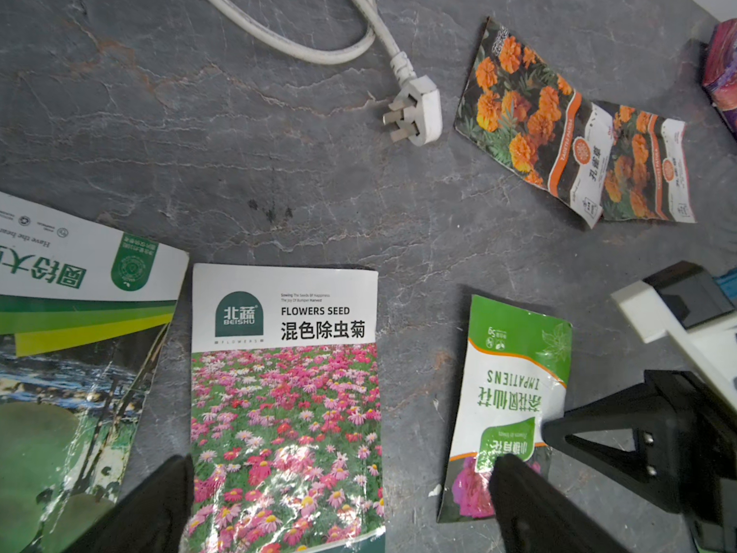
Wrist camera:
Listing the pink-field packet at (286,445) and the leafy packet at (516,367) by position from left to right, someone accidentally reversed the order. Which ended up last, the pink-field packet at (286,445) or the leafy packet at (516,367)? the pink-field packet
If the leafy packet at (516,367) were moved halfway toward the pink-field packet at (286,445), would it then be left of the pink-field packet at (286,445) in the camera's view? no
